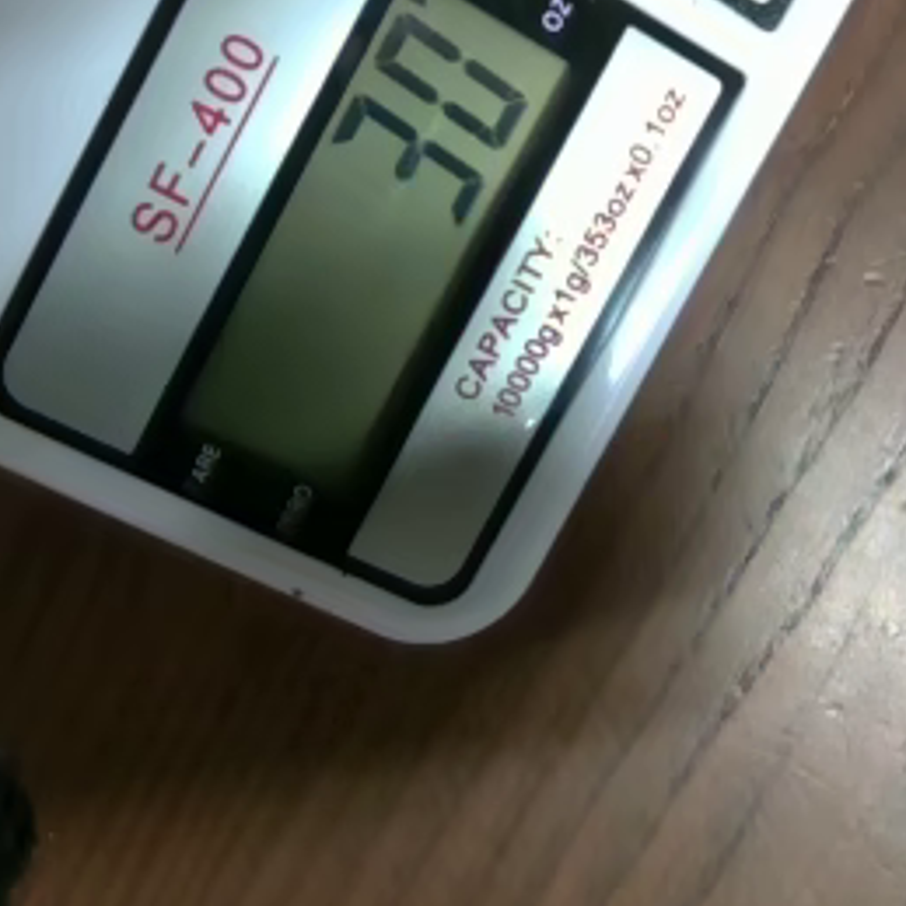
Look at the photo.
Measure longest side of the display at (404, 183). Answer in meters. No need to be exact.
~0.05m
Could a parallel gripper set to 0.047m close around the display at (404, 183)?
yes
